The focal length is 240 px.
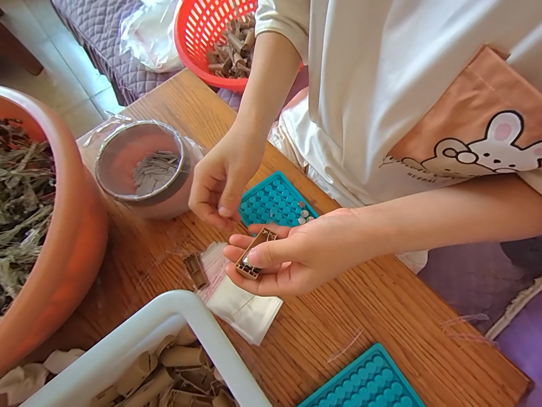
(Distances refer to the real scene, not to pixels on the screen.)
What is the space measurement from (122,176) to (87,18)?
67.2cm

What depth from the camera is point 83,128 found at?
48.09 inches

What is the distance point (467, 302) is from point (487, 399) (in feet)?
0.520

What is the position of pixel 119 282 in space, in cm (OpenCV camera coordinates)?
(-21.2, 11.0, 33.4)

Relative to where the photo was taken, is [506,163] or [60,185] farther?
[60,185]

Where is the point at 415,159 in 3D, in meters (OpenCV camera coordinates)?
(0.135, -0.042, 0.223)

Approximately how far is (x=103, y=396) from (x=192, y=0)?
0.698m

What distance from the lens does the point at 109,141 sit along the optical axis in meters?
0.321

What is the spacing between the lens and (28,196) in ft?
0.908

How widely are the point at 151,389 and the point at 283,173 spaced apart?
310mm

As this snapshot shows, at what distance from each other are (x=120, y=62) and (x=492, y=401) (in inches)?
37.31

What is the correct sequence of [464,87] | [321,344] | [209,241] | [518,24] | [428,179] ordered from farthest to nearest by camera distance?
1. [209,241]
2. [321,344]
3. [428,179]
4. [464,87]
5. [518,24]

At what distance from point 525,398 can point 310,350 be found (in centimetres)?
25.0

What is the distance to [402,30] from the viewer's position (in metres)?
0.185

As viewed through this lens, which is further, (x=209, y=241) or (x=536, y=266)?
(x=536, y=266)

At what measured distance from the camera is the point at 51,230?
213mm

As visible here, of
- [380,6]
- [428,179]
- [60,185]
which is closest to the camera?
[380,6]

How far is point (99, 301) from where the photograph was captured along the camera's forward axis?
1.059ft

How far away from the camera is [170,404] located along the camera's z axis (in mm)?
247

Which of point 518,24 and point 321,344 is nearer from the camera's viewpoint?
point 518,24

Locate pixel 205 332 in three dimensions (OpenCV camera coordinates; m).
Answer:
(-0.056, 0.110, 0.203)

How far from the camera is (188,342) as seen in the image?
0.253 metres

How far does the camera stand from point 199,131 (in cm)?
41.9
